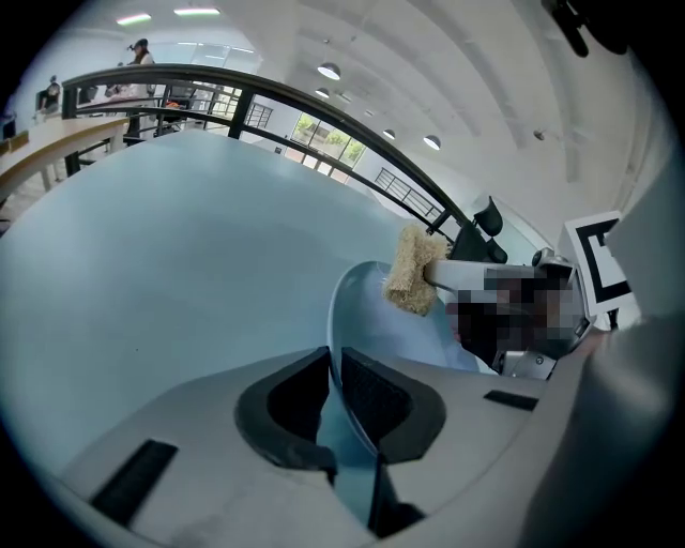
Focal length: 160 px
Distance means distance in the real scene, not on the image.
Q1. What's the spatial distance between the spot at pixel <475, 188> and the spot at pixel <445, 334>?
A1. About 612 cm.

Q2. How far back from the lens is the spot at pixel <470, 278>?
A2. About 11 cm.

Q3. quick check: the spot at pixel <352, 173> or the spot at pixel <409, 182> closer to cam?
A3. The spot at pixel <352, 173>.

